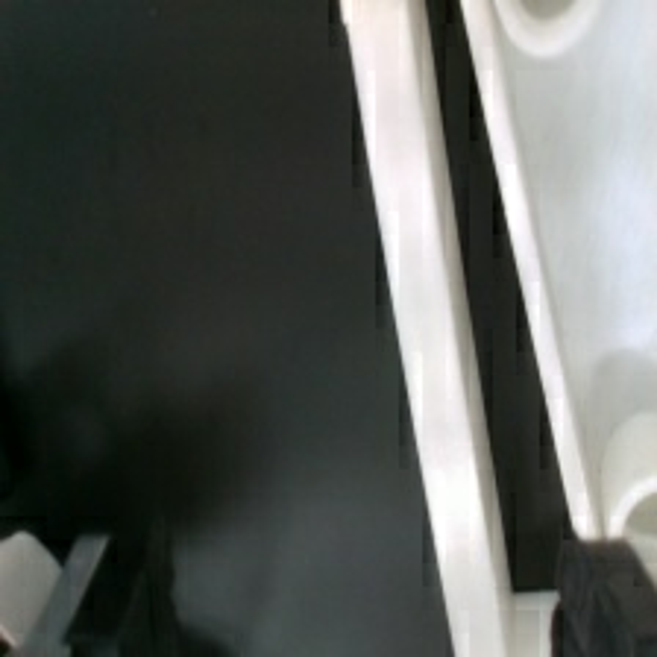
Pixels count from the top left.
How far away from the viewer does the point at x=145, y=212 sit, in inches? No need to be exact. 9 in
Give me the range from the camera to the point at x=476, y=115. [inches] No need to be exact. 7 in
Looking at this photo, what's the depth of the point at x=564, y=92, in inches? No need to be exact. 6 in
Is the gap between the camera and the point at x=297, y=136 smaller than 10 in? Yep
Which is further off, the point at x=429, y=45 or the point at x=136, y=482? The point at x=136, y=482
what depth is the point at x=529, y=371 at
[inches] No need to be exact. 7 in
